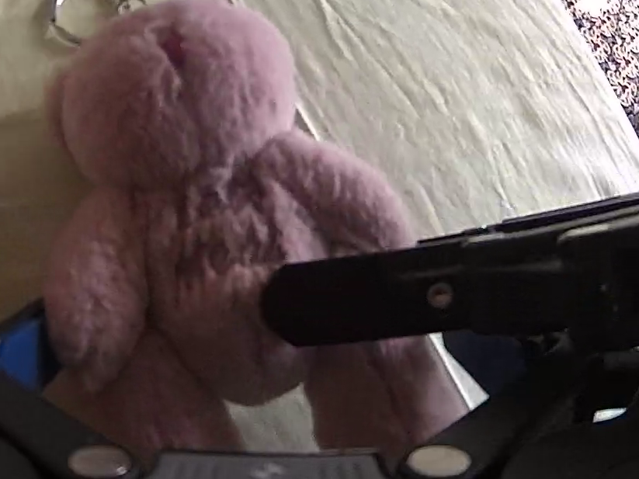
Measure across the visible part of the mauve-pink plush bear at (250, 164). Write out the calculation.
True size ≈ 9.6 cm
Edge pixels: (248, 10), (255, 405)
Size in the image = √((255 − 248)² + (405 − 10)²) = 395 px
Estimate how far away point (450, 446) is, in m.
0.064
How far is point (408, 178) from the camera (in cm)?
20.9
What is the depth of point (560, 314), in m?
0.080
